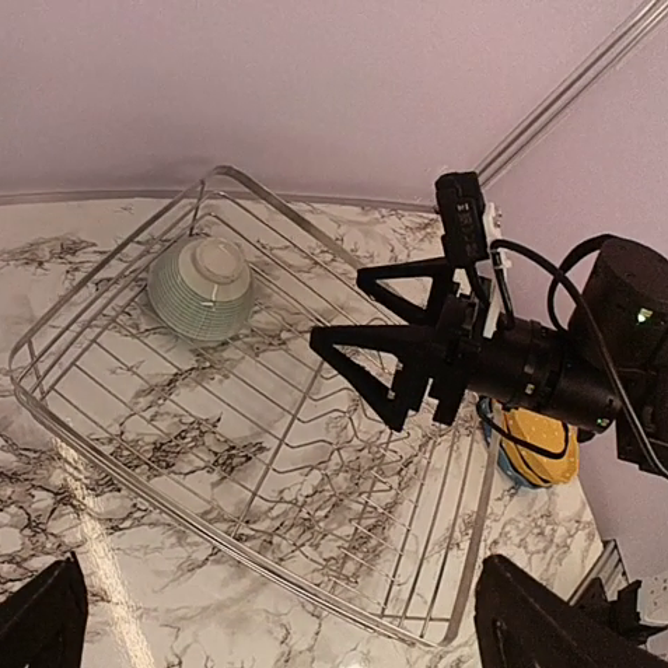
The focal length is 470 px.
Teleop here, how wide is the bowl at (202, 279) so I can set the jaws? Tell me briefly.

A grasp on the bowl at (202, 279) requires a jaw opening of about 10.0 cm.

